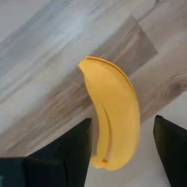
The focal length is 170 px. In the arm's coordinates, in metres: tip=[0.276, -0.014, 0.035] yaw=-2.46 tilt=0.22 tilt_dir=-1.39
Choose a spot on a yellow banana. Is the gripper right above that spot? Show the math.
Yellow banana: at (113, 119)
Where the gripper would land: (118, 118)
Offset right in the image ≈ -0.004 m
Offset up in the image ≈ -0.002 m
Image right, in the arm's axes = (cos(yaw), sin(yaw)) = (cos(-2.46), sin(-2.46)) = (-0.777, -0.630)
Image up, in the arm's axes = (-sin(yaw), cos(yaw)) = (0.630, -0.777)
Move = offset right × image right + offset up × image up = -0.004 × (-0.777, -0.630) + (-0.002) × (0.630, -0.777) = (0.002, 0.004) m
New position = tip + move = (0.276, -0.014) + (0.002, 0.004) = (0.278, -0.010) m
Length of the move = √(0.002² + 0.004²) = 0.004 m
Lined up (within 0.02 m)? 0.004 < 0.02, so yes
